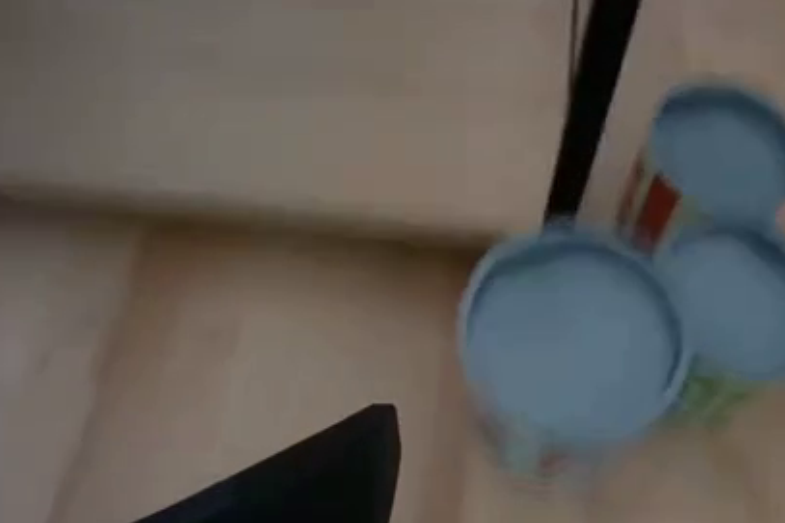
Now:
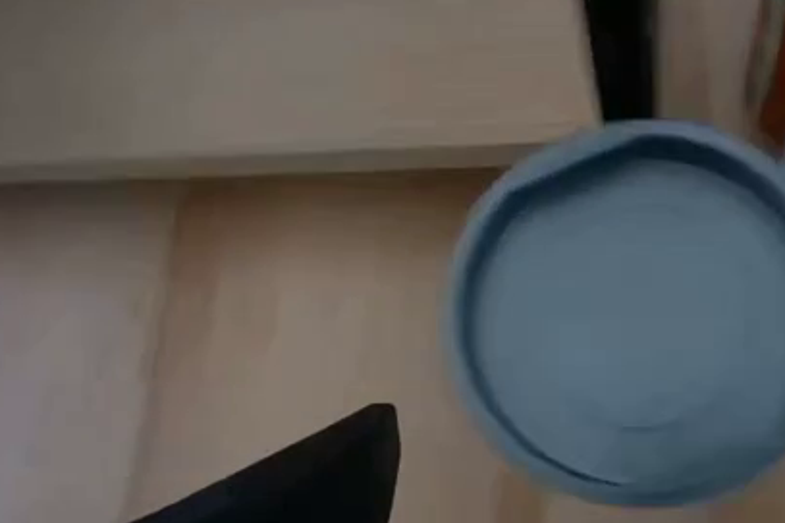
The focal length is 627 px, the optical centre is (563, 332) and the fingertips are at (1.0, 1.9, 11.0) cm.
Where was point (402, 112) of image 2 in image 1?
[389, 194]
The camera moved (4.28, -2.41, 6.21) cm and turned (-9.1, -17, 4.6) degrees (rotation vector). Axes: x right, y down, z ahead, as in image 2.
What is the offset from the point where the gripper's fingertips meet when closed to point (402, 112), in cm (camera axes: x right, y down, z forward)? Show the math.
Match in image 1: (389, 194)
Lens distortion: small
Without the rotation = (389, 194) rotated by (9.1, 17, -4.6) degrees = (561, 100)
Parallax in x = 561 − 402 = 159 px
Pixels from centre = 561 − 563 = -2 px
Depth = (focal length × move right − pixels from centre × move ahead) ÷ parallax = (627 × 4.28 − (-2) × 6.21) ÷ 159 = (2683.56 − (-12.42)) ÷ 159 = 2695.98 ÷ 159 = 17.0 cm
Right of the camera = (x − centre x) × depth ÷ focal length = (402 − 563) × 17.0 ÷ 627 = -4.4 cm
Down from the camera = (y − centre y) × depth ÷ focal length = (112 − 332) × 17.0 ÷ 627 = -6.0 cm
From the fingertips = (right, down, depth) − fingertips = (-4.4, -6.0, 17.0) − (1.0, 1.9, 11.0) = (-5.4, -7.9, 6.0) cm
Between the fingers? no
